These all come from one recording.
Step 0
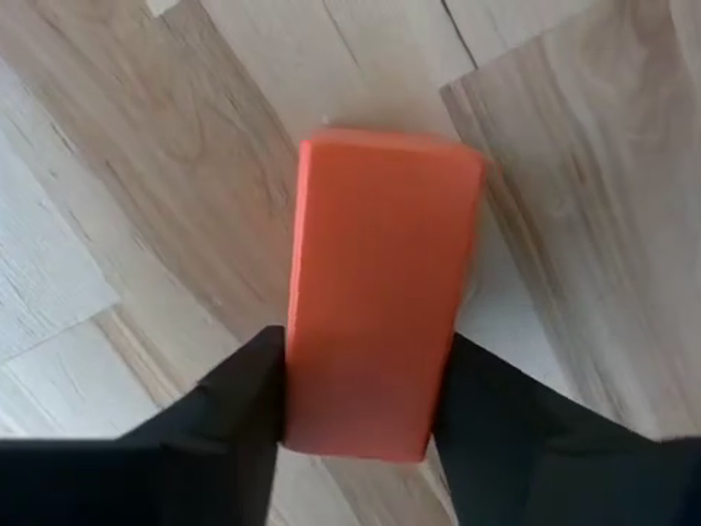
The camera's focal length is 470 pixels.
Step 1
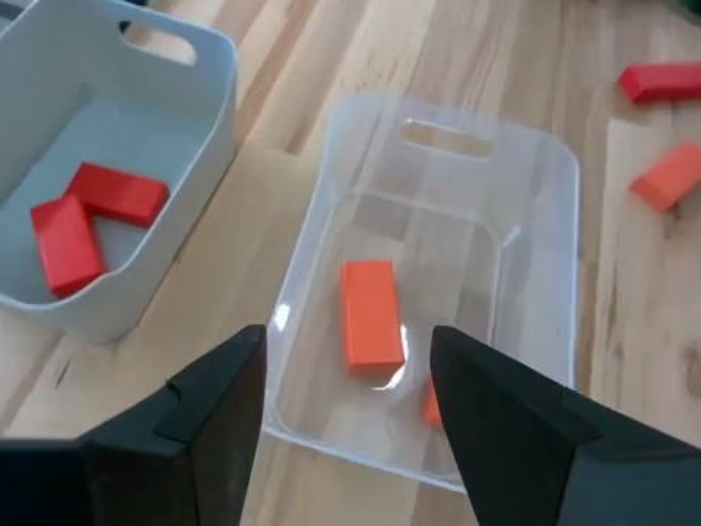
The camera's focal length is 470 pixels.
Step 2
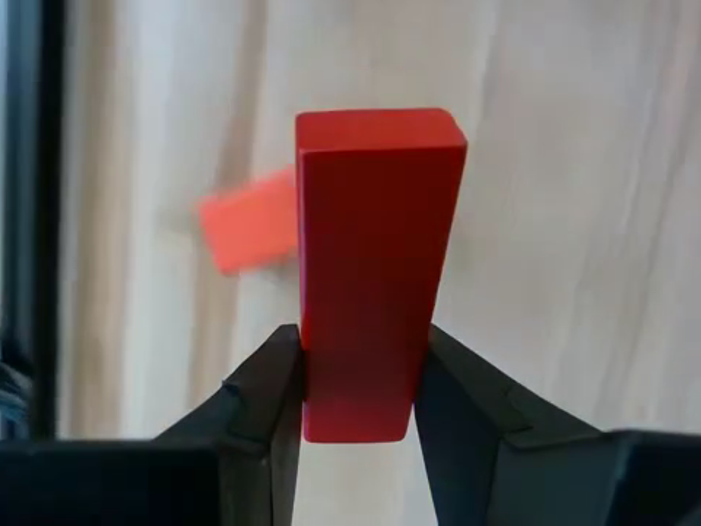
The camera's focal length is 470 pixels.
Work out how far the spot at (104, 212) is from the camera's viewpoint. 21 cm from the camera.
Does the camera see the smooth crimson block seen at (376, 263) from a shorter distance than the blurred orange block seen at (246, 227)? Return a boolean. True
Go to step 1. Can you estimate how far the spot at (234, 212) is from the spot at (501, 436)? Somewhere around 27 cm.
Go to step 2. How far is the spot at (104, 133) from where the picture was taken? 21 cm from the camera.
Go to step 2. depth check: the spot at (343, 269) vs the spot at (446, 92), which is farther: The spot at (446, 92), it's more distant.
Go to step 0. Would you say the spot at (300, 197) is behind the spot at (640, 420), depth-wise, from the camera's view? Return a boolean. False
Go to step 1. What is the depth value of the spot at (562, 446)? 6 cm, roughly.
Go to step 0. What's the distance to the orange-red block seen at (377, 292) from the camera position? The depth is 8 cm.
